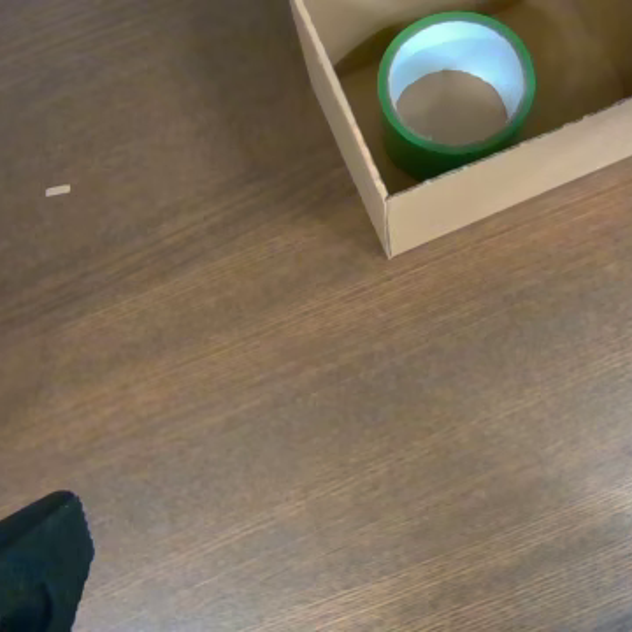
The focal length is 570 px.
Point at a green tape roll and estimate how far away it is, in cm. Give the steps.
Pixel: (460, 41)
Edges: (382, 114), (530, 59)
Span in pixels = √((530 - 382)² + (114 - 59)²) = 158 px
True span ≈ 9.0 cm
Depth = focal length × true span / span in pixels = 570 × 9.0 / 158 = 32.5 cm
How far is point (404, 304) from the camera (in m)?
0.358
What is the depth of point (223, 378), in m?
0.357
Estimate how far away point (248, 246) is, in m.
0.369
